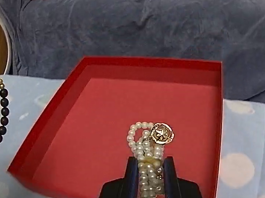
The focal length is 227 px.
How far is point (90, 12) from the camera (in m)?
0.812
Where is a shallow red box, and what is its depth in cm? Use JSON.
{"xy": [91, 130], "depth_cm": 32.6}
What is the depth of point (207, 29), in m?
0.693
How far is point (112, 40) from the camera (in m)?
0.843
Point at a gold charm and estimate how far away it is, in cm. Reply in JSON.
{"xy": [163, 133], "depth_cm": 13.3}
